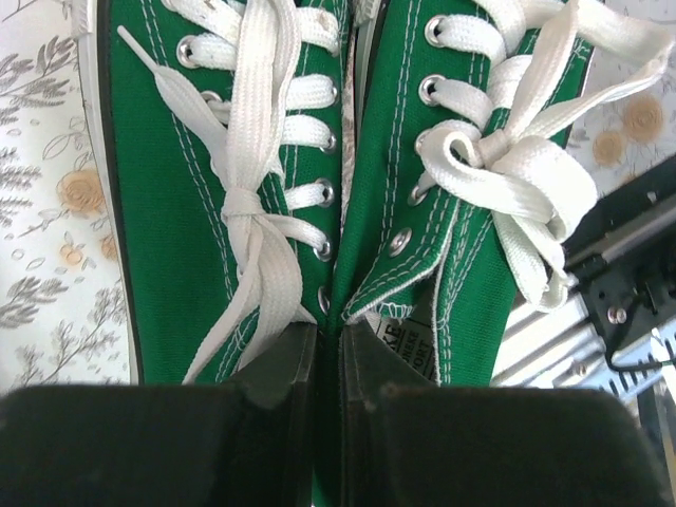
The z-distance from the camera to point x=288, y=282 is 10.5 cm.
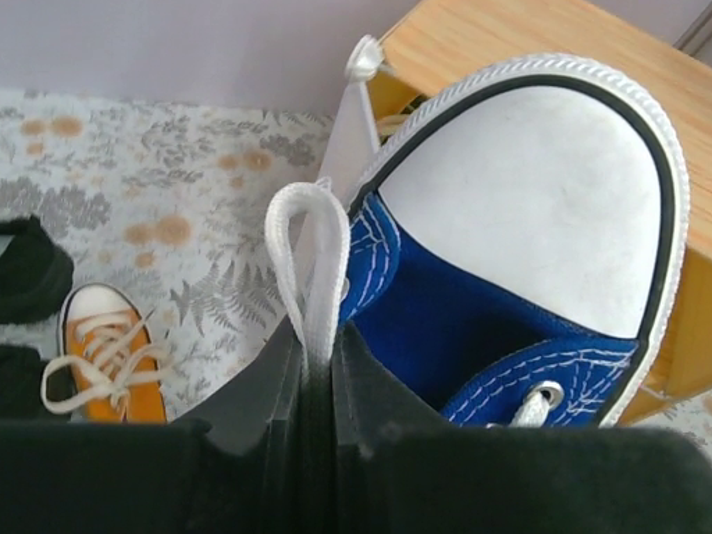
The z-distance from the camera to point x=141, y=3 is 64.1 cm.
